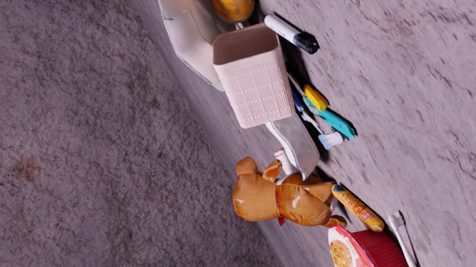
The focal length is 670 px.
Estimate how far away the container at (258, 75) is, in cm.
90.6
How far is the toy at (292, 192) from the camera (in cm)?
117.6
